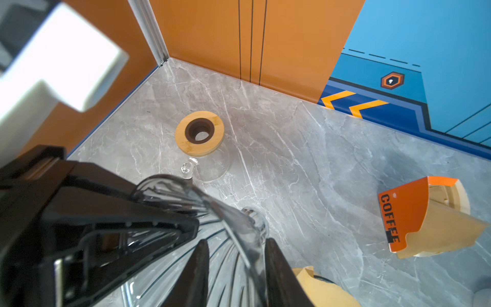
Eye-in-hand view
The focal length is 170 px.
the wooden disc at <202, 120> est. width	98 millimeters.
